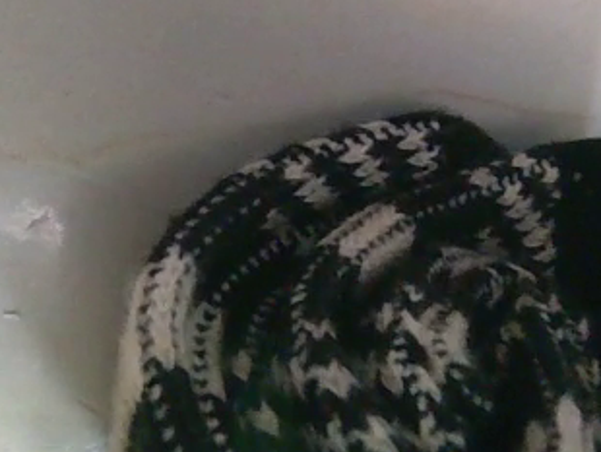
Could you check if the point at column 113, row 274 is closer to the camera than 2 in? Answer: nope
What depth would a depth sensor at the camera report for the point at column 441, row 328? No need to be exact. Answer: approx. 3 in
Check whether the distance from the camera to the point at column 450, row 187 exceeds 1 in. Answer: yep
What's the depth of the point at column 12, row 163 in this frame? No need to be exact. Answer: approx. 3 in
depth from camera for the point at column 361, row 315
No need to be exact. Answer: approx. 3 in
If you stretched a string from the point at column 361, row 315 straight to the point at column 572, row 196, how long would it be? No need to be exact. Answer: approx. 1 in
How much distance separates the camera from the point at column 572, row 196? No need to be exact. Answer: approx. 3 in
